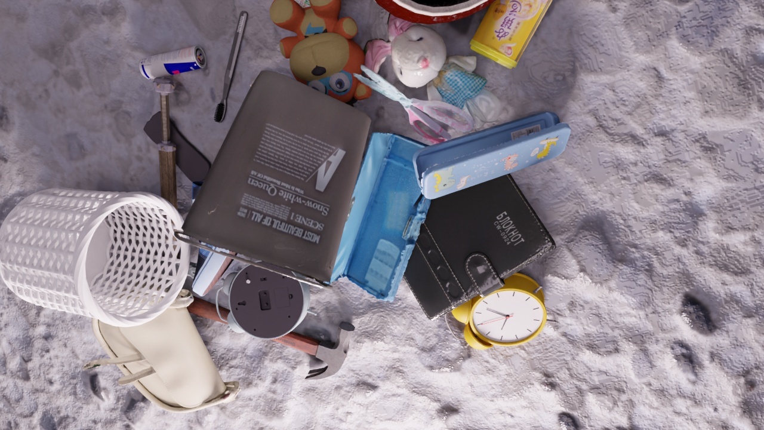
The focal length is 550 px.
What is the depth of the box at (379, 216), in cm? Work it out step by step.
Edges: (409, 139), (363, 290)
Physical span across the line of sight ≈ 21.7 cm
Span in the image = √((409 - 363)² + (290 - 139)²) = 158 px
Depth = focal length · physical span / span in the image = 550 · 21.7 / 158 = 75.5 cm
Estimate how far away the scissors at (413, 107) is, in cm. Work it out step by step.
Edges: (353, 74), (472, 127)
Physical span across the line of sight ≈ 17.0 cm
Span in the image = √((472 - 353)² + (127 - 74)²) = 130 px
Depth = focal length · physical span / span in the image = 550 · 17.0 / 130 = 71.9 cm
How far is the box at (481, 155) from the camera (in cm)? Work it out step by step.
Edges: (416, 177), (569, 127)
Physical span across the line of sight ≈ 21.0 cm
Span in the image = √((569 - 416)² + (177 - 127)²) = 161 px
Depth = focal length · physical span / span in the image = 550 · 21.0 / 161 = 71.7 cm
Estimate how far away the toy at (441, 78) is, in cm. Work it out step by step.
Edges: (368, 41), (500, 113)
Physical span across the line of sight ≈ 19.5 cm
Span in the image = √((500 - 368)² + (113 - 41)²) = 150 px
Depth = focal length · physical span / span in the image = 550 · 19.5 / 150 = 71.5 cm
